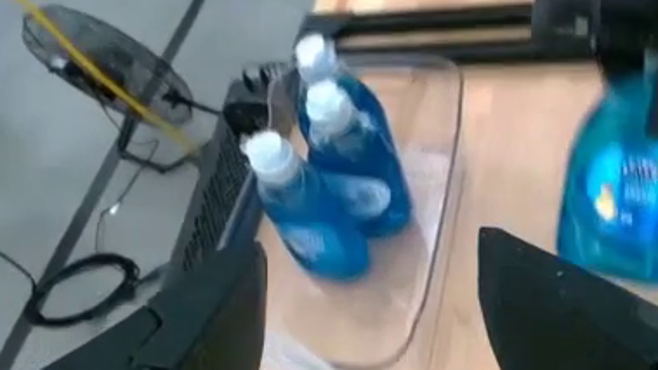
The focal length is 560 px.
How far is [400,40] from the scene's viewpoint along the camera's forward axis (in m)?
0.611

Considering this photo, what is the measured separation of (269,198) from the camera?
397 millimetres

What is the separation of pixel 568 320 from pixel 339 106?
12.27 inches

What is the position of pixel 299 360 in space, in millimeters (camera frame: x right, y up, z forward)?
(-16, -91, 299)

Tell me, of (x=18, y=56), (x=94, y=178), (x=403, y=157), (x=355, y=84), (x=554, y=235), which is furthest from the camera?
(x=18, y=56)

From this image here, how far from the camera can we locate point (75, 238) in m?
1.809

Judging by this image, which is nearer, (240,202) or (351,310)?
(351,310)

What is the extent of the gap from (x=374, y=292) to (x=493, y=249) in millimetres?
383

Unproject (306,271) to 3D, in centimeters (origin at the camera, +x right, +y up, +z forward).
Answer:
(-2.0, -7.6, 50.3)

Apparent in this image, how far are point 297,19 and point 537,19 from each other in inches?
73.23

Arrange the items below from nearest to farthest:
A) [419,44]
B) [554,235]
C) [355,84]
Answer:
1. [355,84]
2. [554,235]
3. [419,44]

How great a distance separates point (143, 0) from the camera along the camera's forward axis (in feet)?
8.340

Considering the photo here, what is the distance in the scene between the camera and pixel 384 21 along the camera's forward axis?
62.1 cm

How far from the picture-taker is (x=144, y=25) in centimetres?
241.6

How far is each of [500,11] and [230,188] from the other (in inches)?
13.34

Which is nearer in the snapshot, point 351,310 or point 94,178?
point 351,310

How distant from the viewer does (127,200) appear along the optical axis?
182.7cm

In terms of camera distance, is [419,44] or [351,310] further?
[419,44]

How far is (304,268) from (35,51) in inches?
59.30

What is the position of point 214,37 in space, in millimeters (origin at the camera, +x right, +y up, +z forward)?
(-457, 588, 2193)

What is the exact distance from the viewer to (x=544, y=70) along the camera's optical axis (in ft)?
1.801

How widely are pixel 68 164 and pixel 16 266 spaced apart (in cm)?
41.4

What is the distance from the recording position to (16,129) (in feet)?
7.436
